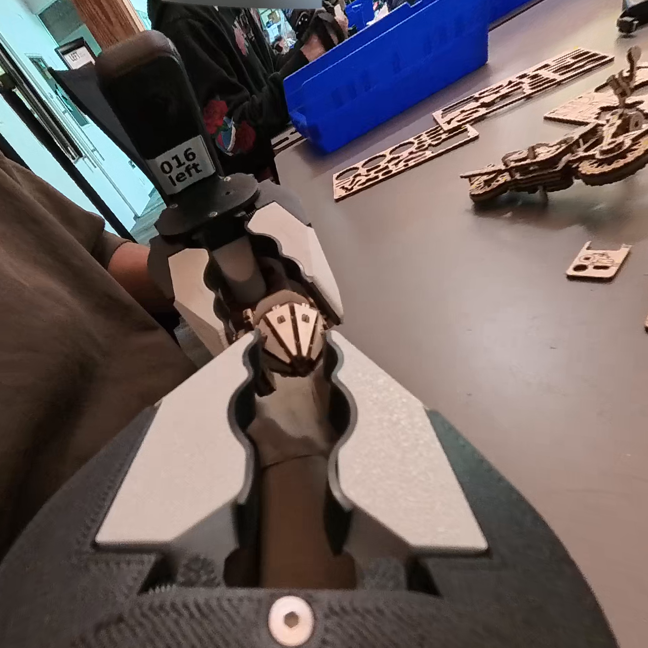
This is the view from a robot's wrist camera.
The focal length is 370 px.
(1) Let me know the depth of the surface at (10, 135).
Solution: 138.4 inches.
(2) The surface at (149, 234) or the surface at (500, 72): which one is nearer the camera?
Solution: The surface at (500, 72).
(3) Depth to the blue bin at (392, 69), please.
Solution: 23.4 inches.
